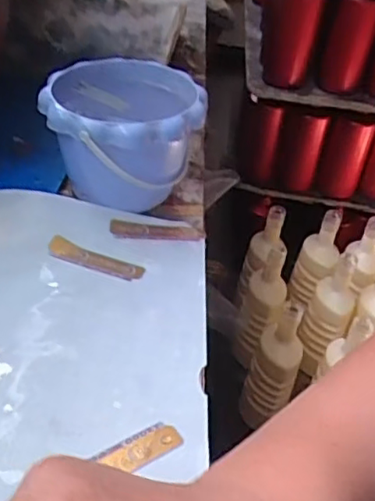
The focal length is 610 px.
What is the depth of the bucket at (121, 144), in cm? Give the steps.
Edges: (37, 107), (207, 107)
True size: about 17.0 cm
Size in the image = 207 - 37 = 170 px
Depth = focal length * true size / size in the image = 610 * 17.0 / 170 = 61.0 cm
